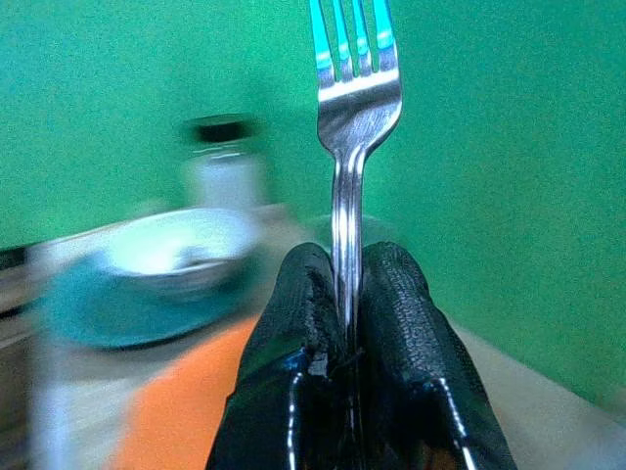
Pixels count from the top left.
The distance between the lens and point (139, 432) is 0.229 m.
The fork near (354, 117) is at a depth of 0.108 m.
Seen from the camera, point (389, 282) lies at a depth of 0.072 m.
Looking through the camera, point (345, 145) is about 0.105 m away.
From the viewpoint of this photo, point (358, 284) is 0.081 m away.
The nearer to the camera, of point (361, 350) and point (45, 380), is point (361, 350).
Looking through the camera, point (346, 120) is about 0.108 m away.
